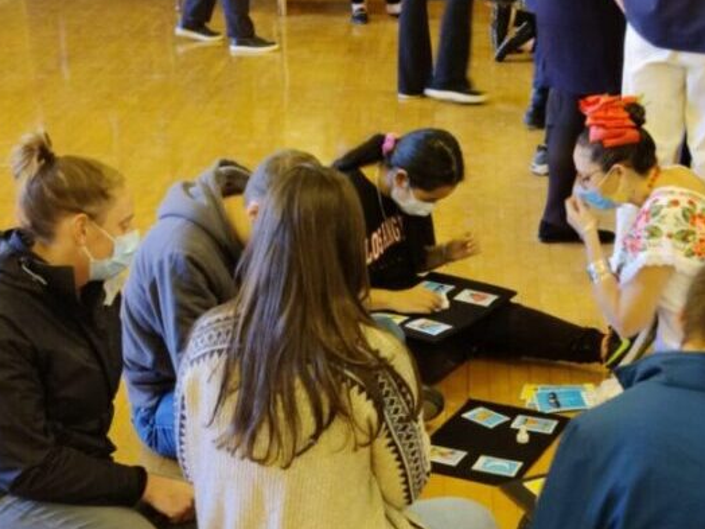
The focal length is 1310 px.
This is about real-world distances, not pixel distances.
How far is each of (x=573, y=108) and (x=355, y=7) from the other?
370 cm

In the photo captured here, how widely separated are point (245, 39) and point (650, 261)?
448cm

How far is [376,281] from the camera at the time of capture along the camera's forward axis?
11.4 feet

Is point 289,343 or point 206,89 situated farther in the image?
point 206,89

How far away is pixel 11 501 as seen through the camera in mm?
2316

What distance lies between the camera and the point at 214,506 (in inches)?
78.6

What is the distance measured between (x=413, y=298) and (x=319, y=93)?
2.87 meters

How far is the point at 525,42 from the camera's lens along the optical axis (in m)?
6.82

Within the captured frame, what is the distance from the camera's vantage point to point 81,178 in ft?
7.79

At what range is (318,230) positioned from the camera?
190 centimetres

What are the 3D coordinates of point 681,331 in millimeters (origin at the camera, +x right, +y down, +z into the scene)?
(479, 98, 1880)

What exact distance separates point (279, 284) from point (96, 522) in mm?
710

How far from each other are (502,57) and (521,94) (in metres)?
0.70

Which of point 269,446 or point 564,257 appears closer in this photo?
point 269,446

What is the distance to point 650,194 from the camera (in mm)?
3027

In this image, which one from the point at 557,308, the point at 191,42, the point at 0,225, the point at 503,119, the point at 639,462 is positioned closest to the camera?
the point at 639,462

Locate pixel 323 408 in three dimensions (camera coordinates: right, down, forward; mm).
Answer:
(-41, 204, 1858)

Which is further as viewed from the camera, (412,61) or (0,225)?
(412,61)

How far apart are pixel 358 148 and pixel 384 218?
0.64 ft

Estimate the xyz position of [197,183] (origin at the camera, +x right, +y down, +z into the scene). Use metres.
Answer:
(-0.34, -0.18, 2.87)

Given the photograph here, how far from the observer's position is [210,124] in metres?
5.70

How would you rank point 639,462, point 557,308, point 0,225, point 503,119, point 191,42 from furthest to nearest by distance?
point 191,42 > point 503,119 > point 0,225 > point 557,308 > point 639,462

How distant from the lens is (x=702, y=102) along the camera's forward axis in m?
3.63
